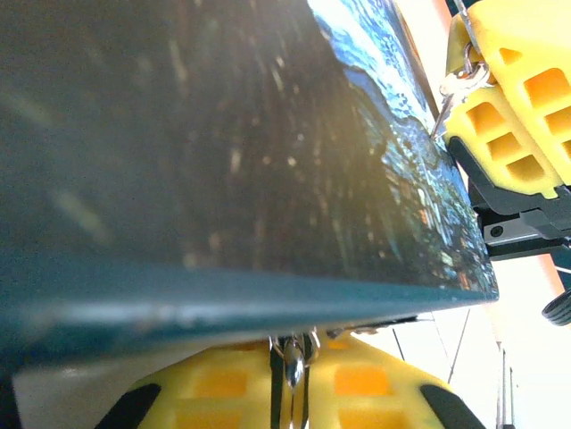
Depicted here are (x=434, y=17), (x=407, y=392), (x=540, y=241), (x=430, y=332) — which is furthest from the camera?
(x=434, y=17)

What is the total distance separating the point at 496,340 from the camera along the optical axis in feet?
1.903

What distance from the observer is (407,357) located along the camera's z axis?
0.231 meters

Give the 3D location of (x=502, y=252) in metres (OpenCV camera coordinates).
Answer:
(0.102, 0.017, 0.163)

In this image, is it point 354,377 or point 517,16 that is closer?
point 354,377

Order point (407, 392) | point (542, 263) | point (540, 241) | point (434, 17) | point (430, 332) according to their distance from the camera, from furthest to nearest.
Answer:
point (434, 17)
point (542, 263)
point (430, 332)
point (540, 241)
point (407, 392)

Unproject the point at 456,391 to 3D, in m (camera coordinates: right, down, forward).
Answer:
(0.144, 0.146, 0.292)

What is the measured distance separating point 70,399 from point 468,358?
391 millimetres

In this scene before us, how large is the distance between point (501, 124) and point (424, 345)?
0.654ft

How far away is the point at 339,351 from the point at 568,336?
64.2cm

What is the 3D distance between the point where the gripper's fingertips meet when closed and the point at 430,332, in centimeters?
23.5

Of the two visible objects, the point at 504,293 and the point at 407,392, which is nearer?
the point at 407,392

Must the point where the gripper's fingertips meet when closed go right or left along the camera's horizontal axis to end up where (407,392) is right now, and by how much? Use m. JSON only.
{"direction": "right", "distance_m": 0.020}

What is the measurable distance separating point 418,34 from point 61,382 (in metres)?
0.707

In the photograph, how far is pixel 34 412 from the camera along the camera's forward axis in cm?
6.9

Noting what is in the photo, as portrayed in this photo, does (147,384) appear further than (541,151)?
No

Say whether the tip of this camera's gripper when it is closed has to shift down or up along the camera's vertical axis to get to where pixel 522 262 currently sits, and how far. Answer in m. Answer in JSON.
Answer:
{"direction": "down", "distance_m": 0.038}

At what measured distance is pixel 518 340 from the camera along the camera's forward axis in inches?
22.27

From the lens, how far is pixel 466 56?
10.5 cm

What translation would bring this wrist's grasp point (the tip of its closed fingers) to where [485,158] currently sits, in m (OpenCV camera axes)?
(0.071, -0.055, 0.031)

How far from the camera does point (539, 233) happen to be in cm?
13.8

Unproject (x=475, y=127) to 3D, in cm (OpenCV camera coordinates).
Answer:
(6.6, -3.1, 12.1)

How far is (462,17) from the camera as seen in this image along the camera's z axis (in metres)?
0.103

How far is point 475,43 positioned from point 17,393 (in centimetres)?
14.2

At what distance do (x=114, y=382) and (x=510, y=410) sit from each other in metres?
0.547

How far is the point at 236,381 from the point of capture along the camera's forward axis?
66 mm

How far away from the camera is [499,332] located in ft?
1.896
